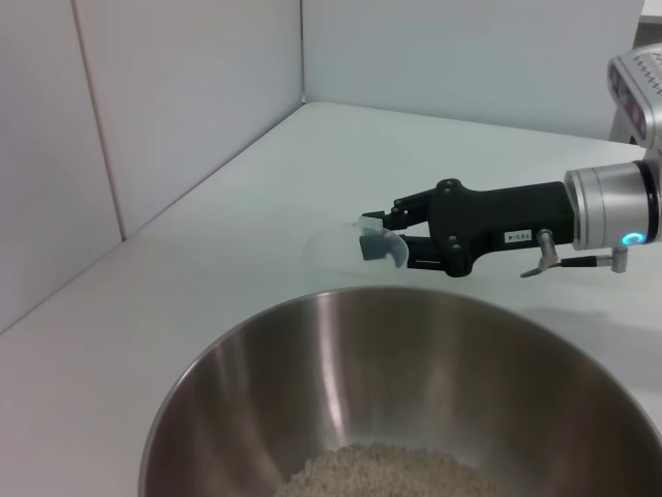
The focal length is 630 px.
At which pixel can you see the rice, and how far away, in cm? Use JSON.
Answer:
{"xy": [393, 471], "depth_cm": 36.1}

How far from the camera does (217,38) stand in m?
0.64

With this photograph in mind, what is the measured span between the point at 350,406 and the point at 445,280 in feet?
0.58

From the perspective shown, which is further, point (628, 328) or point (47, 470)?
point (628, 328)

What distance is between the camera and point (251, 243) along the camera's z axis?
1.863ft

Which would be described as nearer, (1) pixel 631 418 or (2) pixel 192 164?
(1) pixel 631 418

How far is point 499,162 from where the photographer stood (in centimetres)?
69.8

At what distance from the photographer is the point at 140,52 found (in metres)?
0.53

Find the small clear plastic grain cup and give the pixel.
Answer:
[357, 241]

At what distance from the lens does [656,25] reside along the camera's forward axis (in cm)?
140.6

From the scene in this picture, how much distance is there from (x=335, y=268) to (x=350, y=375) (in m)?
0.17

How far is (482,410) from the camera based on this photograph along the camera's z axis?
361 millimetres

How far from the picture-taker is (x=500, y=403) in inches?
13.98

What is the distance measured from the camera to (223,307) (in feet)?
1.62

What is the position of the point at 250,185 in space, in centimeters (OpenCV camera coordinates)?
(-7.7, -6.8, 65.9)

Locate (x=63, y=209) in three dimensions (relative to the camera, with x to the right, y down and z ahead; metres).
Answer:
(-0.203, -0.032, 0.496)

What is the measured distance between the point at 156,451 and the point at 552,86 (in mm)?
643

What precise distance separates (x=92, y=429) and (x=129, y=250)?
20.2 cm

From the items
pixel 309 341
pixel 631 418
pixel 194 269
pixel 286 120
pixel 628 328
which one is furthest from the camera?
pixel 286 120
